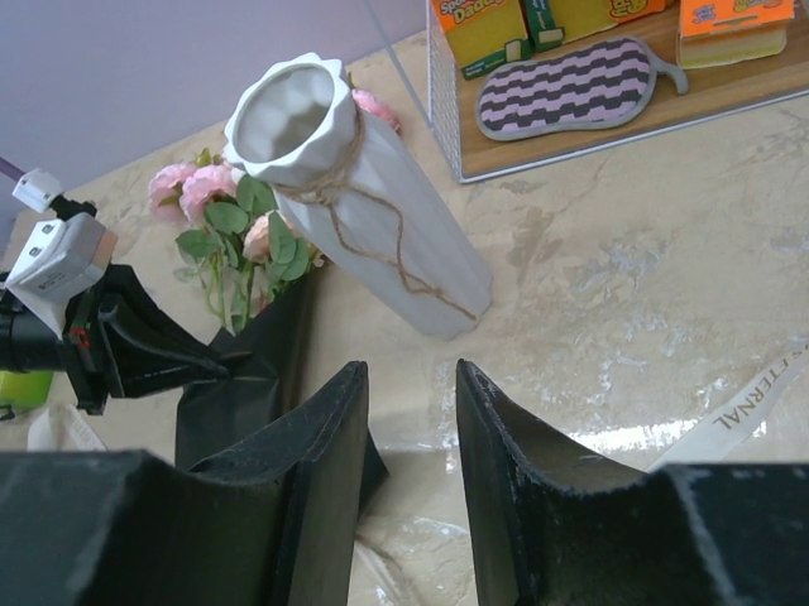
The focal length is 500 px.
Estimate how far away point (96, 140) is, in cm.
70.2
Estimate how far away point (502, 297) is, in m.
0.417
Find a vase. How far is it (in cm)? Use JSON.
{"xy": [293, 125], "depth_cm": 27.1}
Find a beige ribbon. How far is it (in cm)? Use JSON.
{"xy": [321, 192], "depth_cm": 24.5}
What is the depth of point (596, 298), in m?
0.385
